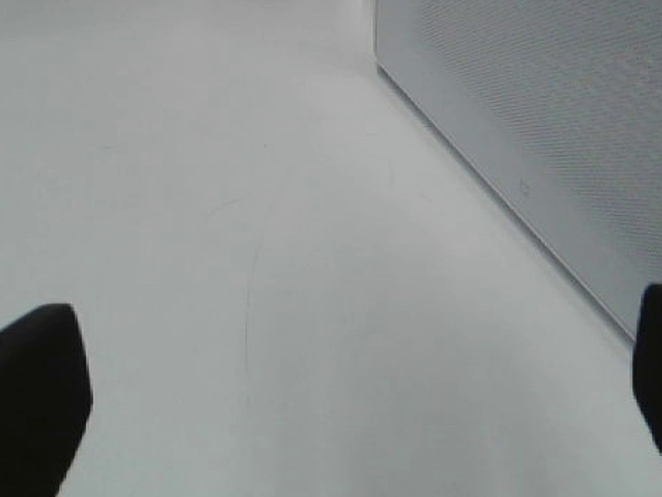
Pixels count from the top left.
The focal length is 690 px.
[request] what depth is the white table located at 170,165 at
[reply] Approximately 0.484m
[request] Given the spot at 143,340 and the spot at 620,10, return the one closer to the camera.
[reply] The spot at 620,10
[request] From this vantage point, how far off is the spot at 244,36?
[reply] Approximately 0.571m
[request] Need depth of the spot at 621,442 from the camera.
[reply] Approximately 0.357m
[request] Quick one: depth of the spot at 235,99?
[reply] Approximately 0.523m
